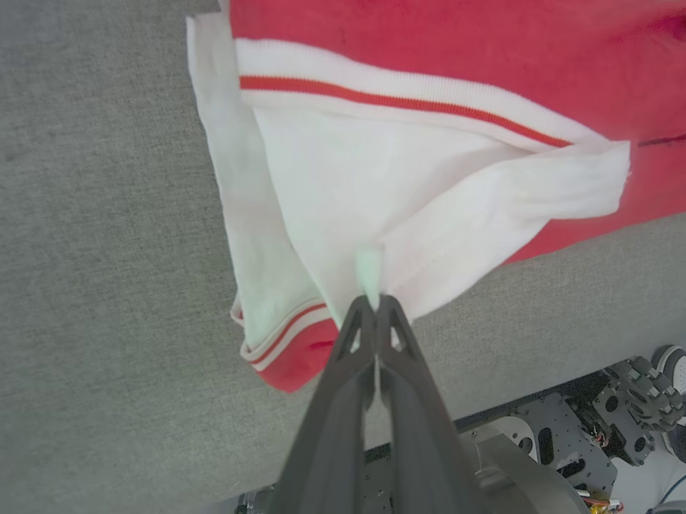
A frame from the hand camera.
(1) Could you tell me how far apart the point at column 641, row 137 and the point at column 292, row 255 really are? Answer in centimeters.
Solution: 17.8
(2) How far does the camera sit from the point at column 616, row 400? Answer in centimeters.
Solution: 53.5
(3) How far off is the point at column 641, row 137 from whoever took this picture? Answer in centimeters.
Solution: 15.3
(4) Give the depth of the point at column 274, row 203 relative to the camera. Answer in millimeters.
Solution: 137
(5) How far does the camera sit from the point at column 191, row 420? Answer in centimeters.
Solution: 16.7
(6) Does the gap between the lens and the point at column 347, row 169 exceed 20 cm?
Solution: no
